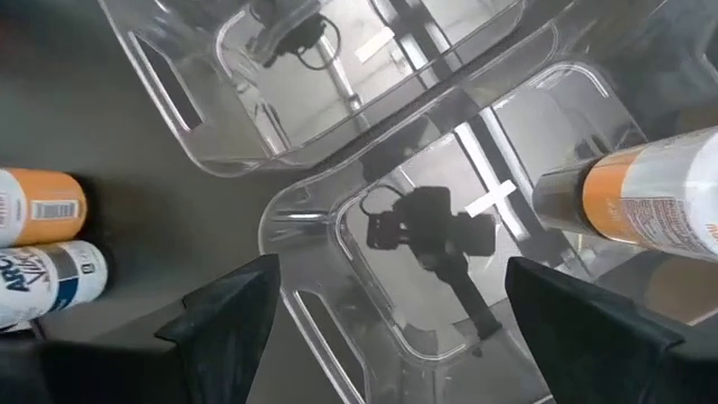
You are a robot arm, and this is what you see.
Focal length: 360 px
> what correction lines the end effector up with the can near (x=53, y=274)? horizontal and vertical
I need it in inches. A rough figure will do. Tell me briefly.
Move 10 inches left and 4 inches down.
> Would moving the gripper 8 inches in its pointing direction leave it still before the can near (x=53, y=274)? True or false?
False
